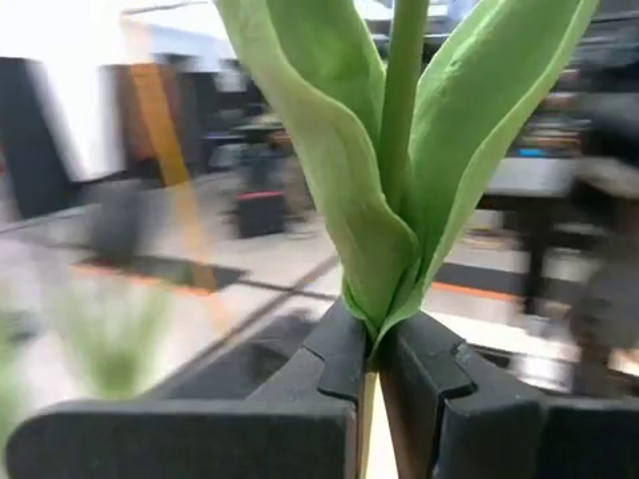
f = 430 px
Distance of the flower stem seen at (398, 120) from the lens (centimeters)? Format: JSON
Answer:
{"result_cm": 8.4}
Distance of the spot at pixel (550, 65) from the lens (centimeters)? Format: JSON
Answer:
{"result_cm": 8.8}
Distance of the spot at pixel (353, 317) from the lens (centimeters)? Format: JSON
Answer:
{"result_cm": 8.8}
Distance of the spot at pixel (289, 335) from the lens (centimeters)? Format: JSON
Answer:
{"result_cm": 66.6}
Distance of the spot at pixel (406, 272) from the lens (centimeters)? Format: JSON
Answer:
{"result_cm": 8.9}
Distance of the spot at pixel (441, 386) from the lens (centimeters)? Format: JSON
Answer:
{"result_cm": 6.1}
